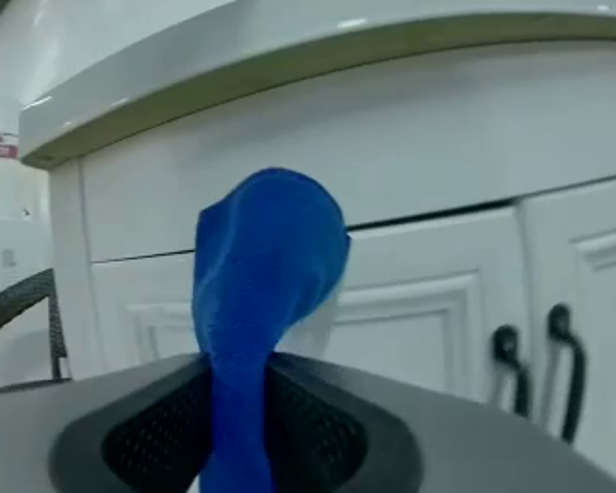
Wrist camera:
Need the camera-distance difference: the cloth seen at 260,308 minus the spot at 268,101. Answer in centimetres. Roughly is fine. -5 centimeters.
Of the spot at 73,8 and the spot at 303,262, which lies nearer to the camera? The spot at 303,262.
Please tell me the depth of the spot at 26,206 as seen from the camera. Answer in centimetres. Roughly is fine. 68 centimeters.
